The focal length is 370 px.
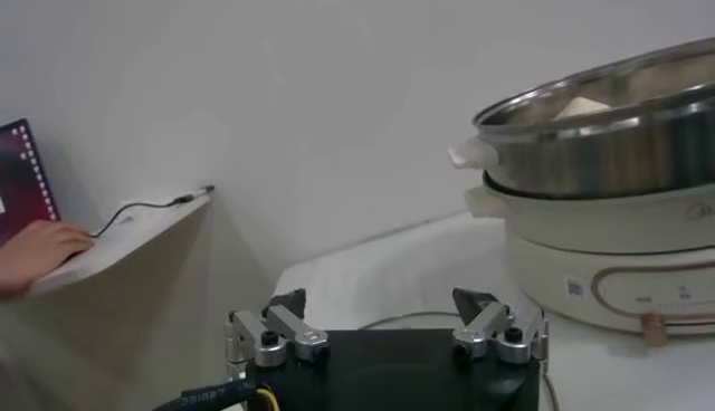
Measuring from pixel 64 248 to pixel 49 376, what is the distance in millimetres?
653

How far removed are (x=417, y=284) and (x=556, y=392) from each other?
0.883 feet

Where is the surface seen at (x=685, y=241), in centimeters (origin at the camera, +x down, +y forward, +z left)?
(2.4, 28.4, -25.5)

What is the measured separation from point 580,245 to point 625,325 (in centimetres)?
8.1

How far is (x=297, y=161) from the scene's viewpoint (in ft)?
2.496

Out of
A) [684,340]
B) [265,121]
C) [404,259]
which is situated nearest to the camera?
[684,340]

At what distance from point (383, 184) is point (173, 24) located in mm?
504

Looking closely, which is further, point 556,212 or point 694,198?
point 556,212

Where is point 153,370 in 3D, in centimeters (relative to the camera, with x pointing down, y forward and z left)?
(40.1, 92.5, 51.7)

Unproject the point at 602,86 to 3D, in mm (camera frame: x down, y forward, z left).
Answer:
(-169, 493, -331)

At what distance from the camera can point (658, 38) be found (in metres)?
0.664

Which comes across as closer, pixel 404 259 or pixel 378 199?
pixel 404 259

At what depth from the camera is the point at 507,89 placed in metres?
0.708

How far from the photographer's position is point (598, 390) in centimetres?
30.1

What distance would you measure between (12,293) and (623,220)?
2.251ft

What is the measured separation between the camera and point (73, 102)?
72.8 centimetres

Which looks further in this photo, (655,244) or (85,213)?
(85,213)

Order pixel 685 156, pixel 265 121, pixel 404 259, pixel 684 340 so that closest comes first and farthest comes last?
1. pixel 685 156
2. pixel 684 340
3. pixel 404 259
4. pixel 265 121

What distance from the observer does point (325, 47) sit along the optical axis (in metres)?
0.693

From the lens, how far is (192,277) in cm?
84.4

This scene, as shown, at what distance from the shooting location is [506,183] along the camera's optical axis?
38.6 cm

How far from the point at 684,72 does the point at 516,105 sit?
0.626 feet

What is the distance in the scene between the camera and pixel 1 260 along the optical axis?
1.597 feet
